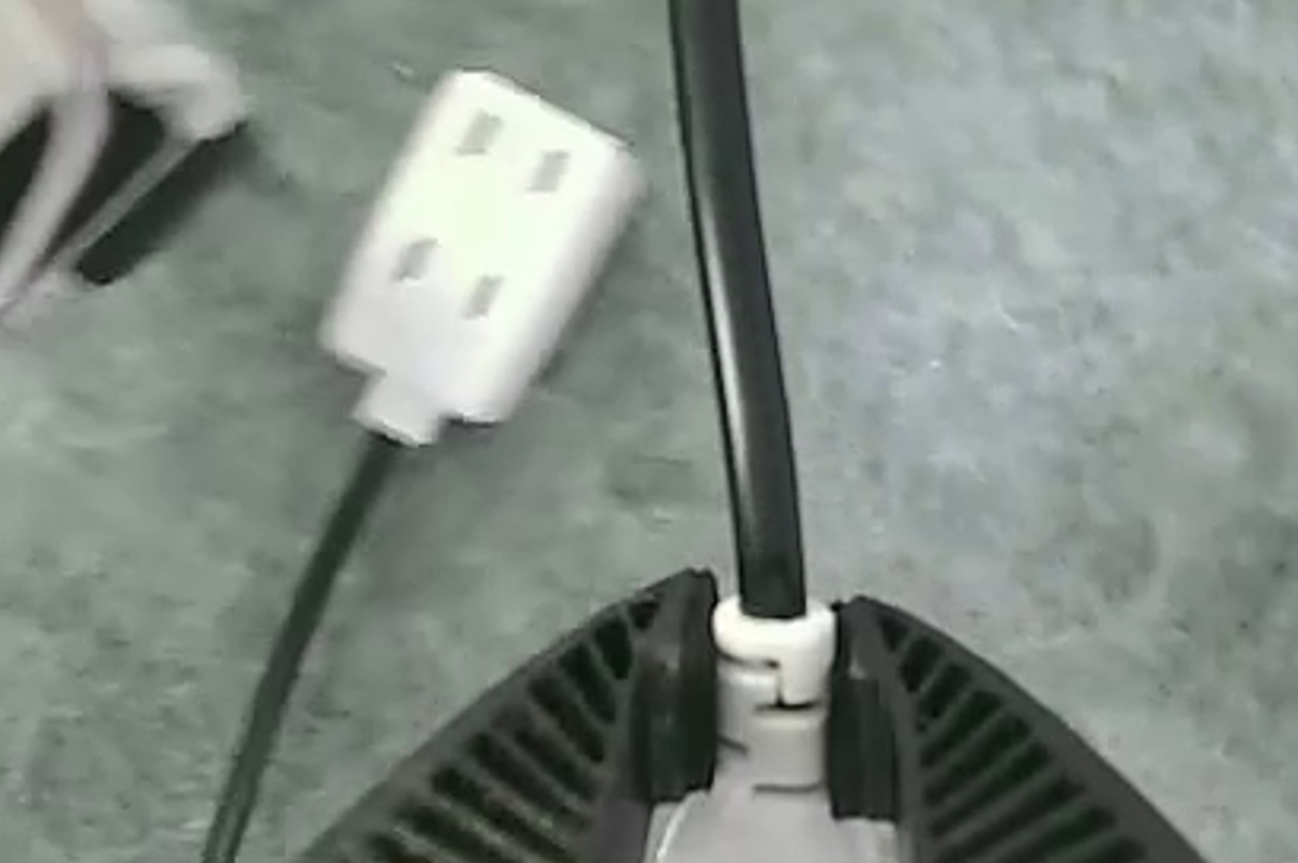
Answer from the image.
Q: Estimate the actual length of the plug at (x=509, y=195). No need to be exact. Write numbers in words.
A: sixty-one millimetres
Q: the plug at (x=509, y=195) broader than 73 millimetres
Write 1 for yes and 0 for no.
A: 0
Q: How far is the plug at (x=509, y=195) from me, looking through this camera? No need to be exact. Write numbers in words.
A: two hundred thirty-nine millimetres
